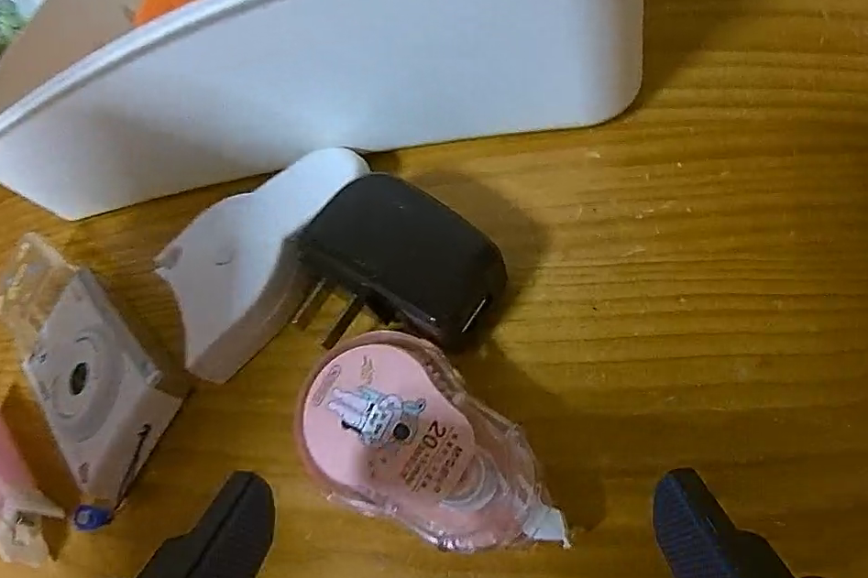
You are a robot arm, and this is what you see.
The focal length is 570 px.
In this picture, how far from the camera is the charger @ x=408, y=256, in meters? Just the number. 0.149
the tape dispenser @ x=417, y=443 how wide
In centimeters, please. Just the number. 3.8
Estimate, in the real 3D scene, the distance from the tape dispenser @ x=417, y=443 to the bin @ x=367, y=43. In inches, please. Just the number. 4.2
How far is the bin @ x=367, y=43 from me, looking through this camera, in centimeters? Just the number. 14.0
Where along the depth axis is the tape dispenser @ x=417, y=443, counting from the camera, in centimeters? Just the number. 13.5
